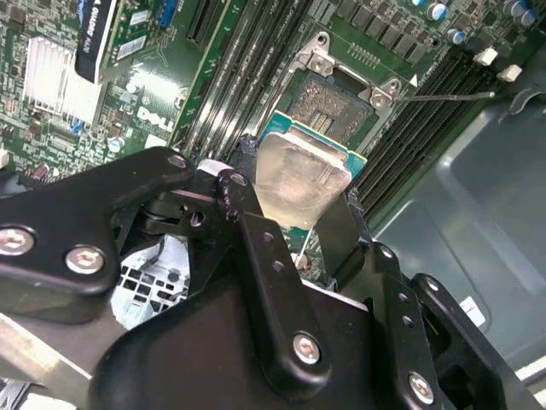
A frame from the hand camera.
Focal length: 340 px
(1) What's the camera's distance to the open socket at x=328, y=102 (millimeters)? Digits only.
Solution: 221
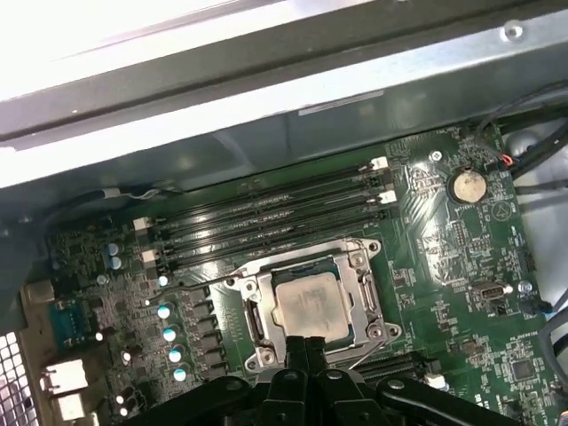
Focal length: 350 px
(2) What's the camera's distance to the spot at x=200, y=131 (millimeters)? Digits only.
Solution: 78
